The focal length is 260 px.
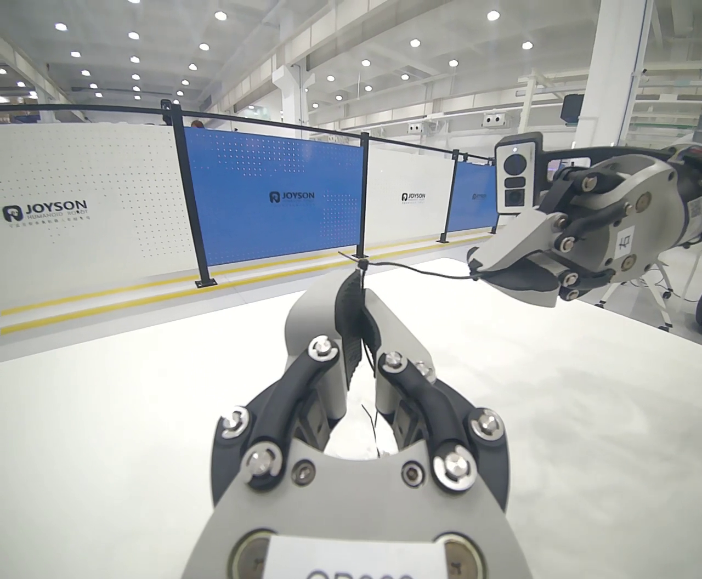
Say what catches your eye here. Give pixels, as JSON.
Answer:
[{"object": "strap", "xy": [422, 272]}]

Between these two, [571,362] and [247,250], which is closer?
[571,362]

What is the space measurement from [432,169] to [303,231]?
176.1 centimetres

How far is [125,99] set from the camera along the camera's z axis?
5.072 m

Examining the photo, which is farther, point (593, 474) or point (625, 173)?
point (593, 474)

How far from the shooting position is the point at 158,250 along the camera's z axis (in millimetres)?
1823

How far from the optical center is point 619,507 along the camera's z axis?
0.586ft

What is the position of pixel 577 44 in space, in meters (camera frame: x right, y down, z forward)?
(3.106, -3.447, 3.216)

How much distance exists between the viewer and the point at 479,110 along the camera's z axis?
456.9 centimetres

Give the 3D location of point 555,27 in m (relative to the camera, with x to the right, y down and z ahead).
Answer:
(2.750, -3.623, 3.170)

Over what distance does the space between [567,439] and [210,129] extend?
7.803ft

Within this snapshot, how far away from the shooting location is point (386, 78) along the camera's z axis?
508.6 cm

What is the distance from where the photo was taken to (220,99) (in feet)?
18.064

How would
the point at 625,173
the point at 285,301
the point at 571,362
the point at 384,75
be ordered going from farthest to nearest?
1. the point at 384,75
2. the point at 285,301
3. the point at 571,362
4. the point at 625,173

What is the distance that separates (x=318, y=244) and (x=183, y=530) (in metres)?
2.479

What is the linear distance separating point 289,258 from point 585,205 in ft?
8.764

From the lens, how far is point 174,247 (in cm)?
186.7

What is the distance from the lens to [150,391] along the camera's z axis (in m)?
0.272
